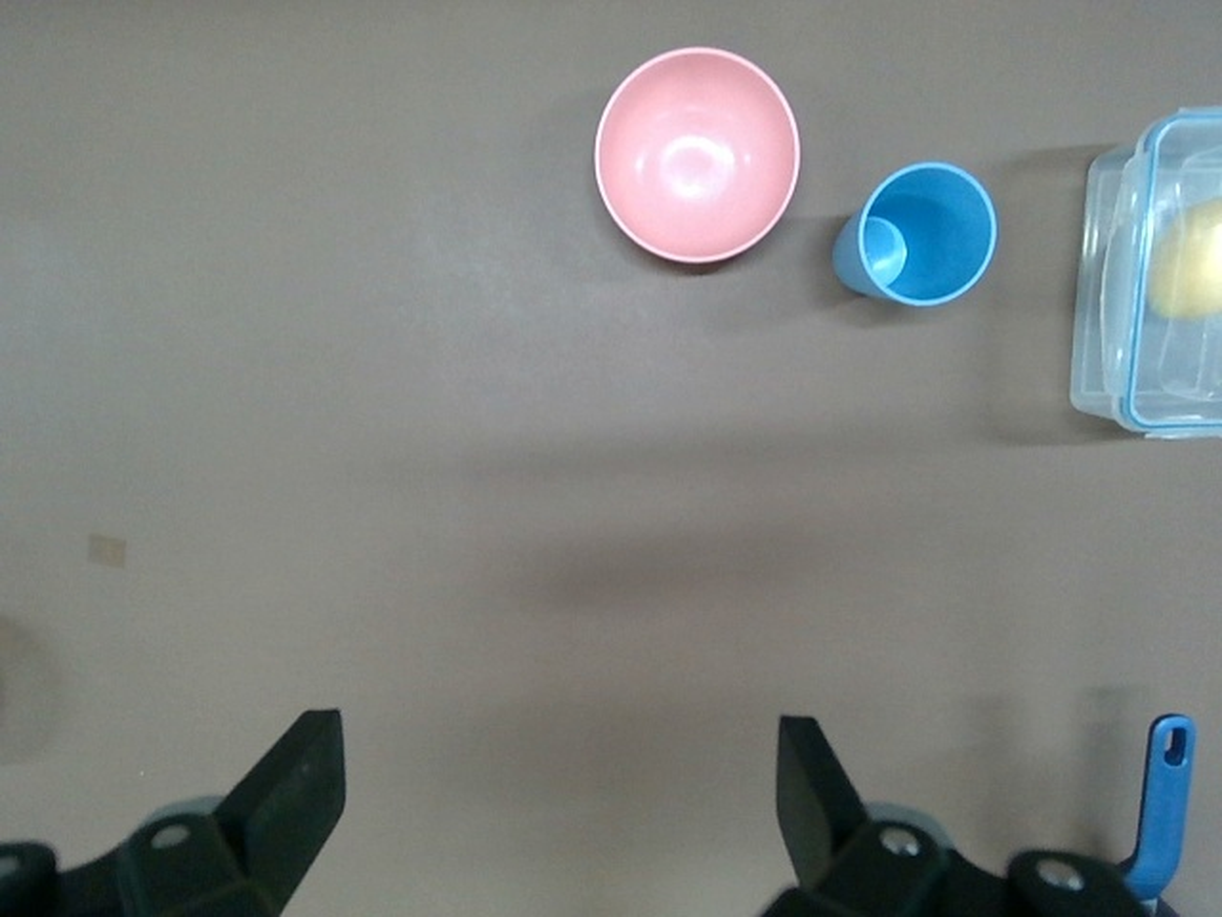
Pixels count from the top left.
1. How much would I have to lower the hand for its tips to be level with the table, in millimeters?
415 mm.
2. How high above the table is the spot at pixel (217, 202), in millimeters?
0 mm.
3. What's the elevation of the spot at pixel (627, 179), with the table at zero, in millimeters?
21 mm.
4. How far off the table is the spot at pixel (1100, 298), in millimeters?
25 mm.
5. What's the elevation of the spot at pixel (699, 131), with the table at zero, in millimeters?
15 mm.
